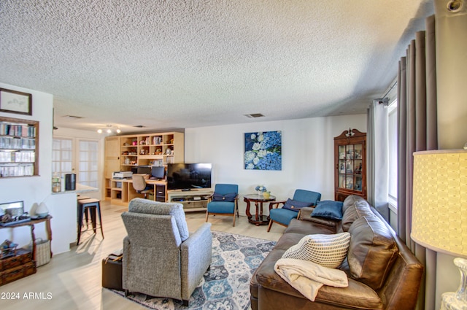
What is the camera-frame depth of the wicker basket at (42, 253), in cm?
276.8
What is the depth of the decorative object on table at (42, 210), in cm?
279.9
